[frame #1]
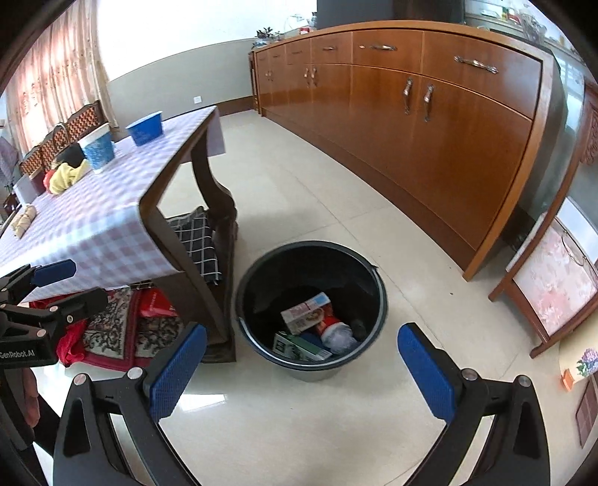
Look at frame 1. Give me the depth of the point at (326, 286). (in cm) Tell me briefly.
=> Depth: 50.8 cm.
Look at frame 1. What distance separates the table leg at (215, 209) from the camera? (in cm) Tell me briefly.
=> That's 70.6 cm.
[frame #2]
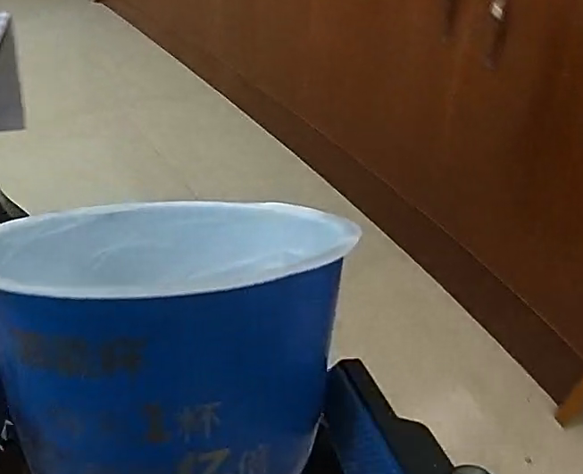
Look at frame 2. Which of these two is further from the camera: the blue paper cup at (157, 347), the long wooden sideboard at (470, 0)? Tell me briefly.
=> It's the long wooden sideboard.
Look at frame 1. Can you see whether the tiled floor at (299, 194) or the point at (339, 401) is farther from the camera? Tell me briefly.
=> I'd go with the tiled floor at (299, 194).
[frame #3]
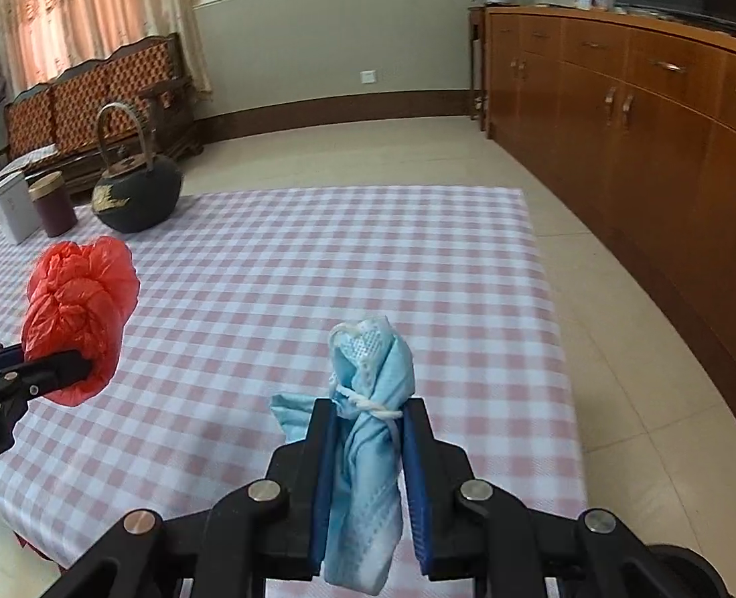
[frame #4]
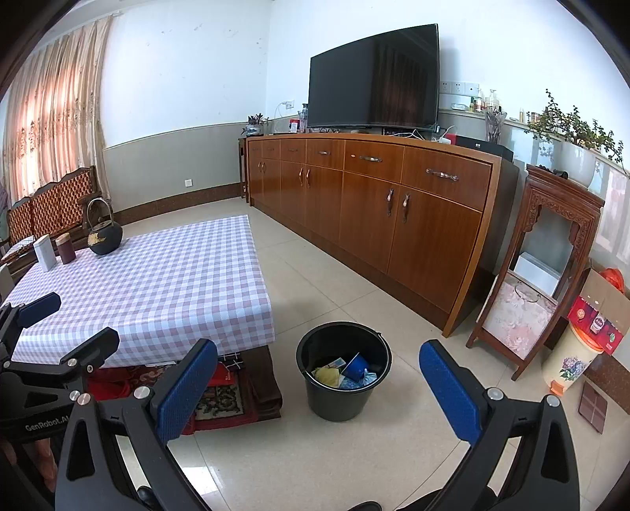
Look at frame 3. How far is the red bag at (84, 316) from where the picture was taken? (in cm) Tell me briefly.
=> Roughly 16.4 cm from the viewpoint.
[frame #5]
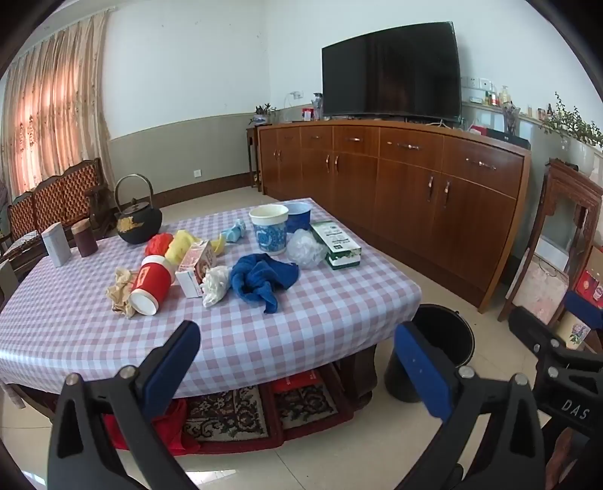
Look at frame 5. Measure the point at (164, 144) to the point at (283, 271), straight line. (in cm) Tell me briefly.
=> Somewhere around 259.8 cm.
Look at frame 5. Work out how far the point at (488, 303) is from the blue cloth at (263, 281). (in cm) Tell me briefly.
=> My estimate is 119.7 cm.
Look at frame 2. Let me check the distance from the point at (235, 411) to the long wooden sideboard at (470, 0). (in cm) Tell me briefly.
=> About 78.3 cm apart.
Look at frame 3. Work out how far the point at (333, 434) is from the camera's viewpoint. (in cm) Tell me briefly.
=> The depth is 10.2 cm.
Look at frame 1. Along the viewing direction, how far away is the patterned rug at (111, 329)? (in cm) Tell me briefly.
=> It's roughly 43.9 cm from the lens.
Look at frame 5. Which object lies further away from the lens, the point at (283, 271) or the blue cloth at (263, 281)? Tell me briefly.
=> The farther one is the point at (283, 271).
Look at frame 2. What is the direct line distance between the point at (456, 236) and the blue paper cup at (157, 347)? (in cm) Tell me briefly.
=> It comes to 86.9 cm.
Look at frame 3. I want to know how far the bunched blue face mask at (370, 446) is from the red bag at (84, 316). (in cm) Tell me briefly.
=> Roughly 15.4 cm in a straight line.
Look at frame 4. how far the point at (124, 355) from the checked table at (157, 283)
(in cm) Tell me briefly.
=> Straight line: 18.3 cm.
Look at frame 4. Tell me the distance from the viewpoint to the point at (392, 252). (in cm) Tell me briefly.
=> The camera is 110.2 cm from the point at (392, 252).
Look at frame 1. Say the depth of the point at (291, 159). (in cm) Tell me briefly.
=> About 123.8 cm.
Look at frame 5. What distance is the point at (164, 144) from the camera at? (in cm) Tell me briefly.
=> It's roughly 210.3 cm from the lens.
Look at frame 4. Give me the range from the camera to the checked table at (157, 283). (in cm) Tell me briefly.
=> Roughly 46.0 cm from the viewpoint.
